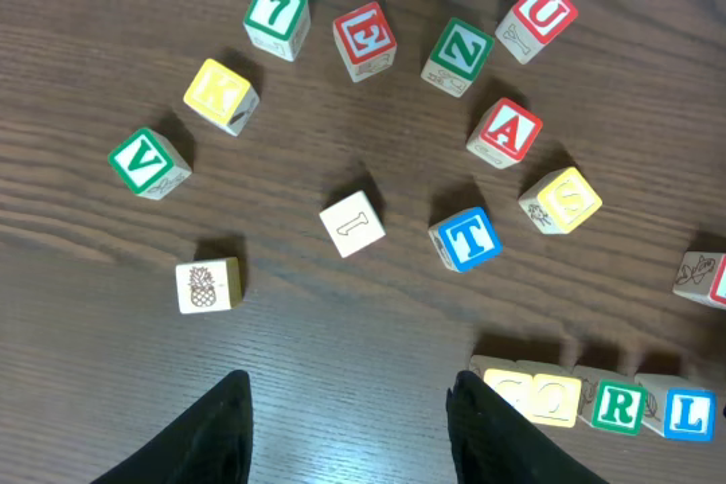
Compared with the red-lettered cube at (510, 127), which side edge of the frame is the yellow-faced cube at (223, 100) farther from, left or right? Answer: right
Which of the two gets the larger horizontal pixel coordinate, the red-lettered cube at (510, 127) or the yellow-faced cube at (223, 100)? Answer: the red-lettered cube
